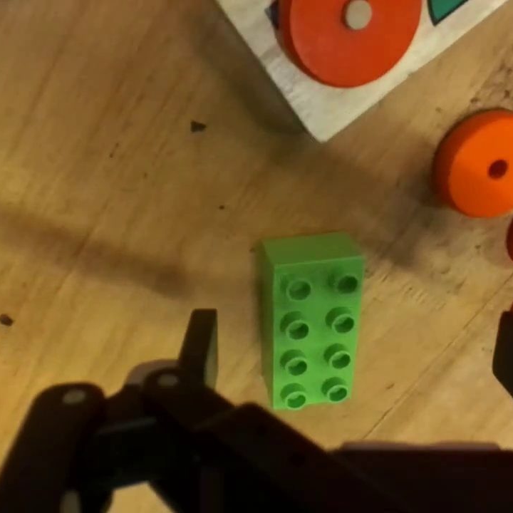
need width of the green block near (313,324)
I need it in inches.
~1.3in

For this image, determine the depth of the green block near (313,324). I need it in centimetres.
~17.8cm

